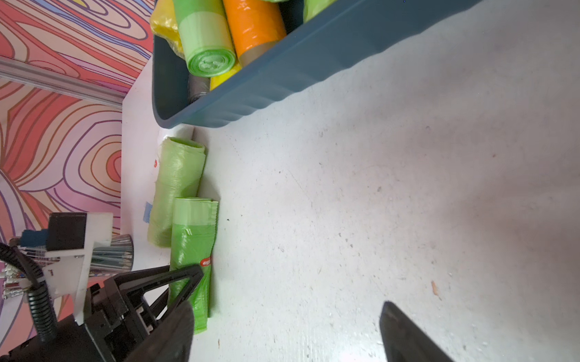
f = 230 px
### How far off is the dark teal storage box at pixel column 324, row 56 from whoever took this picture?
Roughly 143 mm from the viewpoint.

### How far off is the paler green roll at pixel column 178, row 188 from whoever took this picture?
Roughly 286 mm from the viewpoint.

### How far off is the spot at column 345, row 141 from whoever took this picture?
Roughly 178 mm from the viewpoint.

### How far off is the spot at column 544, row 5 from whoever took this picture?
Roughly 113 mm from the viewpoint.

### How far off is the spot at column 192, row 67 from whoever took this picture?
Roughly 198 mm from the viewpoint.

